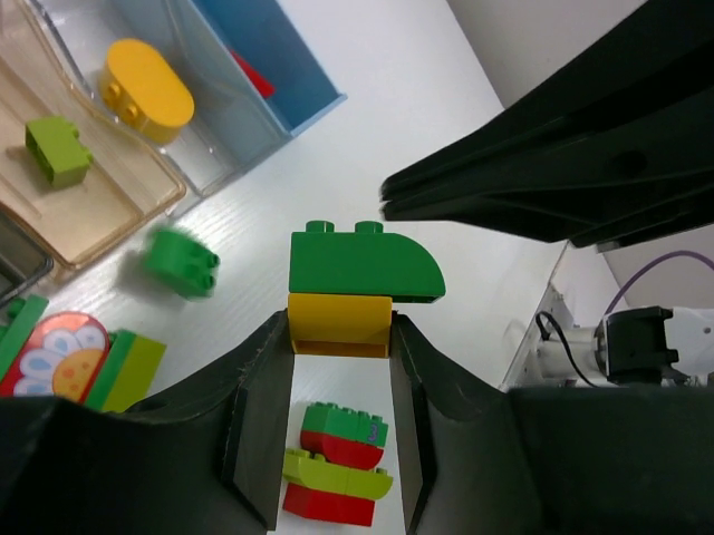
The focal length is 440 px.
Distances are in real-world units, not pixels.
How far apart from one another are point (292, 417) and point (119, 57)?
28.2 cm

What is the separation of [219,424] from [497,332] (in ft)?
1.691

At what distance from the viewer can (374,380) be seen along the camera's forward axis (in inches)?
15.93

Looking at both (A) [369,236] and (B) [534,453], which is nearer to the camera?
(B) [534,453]

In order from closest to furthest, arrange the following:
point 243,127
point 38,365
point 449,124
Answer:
point 38,365 → point 243,127 → point 449,124

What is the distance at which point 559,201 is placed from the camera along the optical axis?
0.144m

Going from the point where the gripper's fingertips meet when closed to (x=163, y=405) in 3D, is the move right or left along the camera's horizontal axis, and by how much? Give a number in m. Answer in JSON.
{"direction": "left", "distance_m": 0.026}

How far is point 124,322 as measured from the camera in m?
0.282

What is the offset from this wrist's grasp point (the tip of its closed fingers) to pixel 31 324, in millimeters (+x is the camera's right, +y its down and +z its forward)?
(-166, 11, 77)

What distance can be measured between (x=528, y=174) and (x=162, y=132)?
0.258 meters

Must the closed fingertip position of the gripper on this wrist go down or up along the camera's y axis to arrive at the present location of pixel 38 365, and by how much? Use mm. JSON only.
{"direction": "down", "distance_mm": 32}

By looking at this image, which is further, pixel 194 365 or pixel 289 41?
pixel 289 41

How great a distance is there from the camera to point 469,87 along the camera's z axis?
624 mm

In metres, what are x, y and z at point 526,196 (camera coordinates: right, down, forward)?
(0.054, -0.024, 0.144)

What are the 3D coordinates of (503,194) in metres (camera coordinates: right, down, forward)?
(0.047, -0.024, 0.145)

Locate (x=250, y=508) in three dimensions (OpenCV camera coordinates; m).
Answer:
(-0.022, 0.049, 0.088)

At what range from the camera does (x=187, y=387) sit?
8.5cm

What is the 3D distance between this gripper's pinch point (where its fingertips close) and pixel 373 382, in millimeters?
269

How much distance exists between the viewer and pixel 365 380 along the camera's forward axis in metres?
0.398

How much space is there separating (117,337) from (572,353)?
50.4cm

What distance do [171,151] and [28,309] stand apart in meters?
0.151

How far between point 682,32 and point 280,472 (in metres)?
0.157

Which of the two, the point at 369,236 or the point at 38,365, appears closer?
the point at 369,236

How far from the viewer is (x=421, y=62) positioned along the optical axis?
0.559 m

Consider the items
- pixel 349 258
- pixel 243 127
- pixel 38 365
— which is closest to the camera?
pixel 349 258

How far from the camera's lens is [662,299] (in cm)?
77.9

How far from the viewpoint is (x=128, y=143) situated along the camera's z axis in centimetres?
30.6
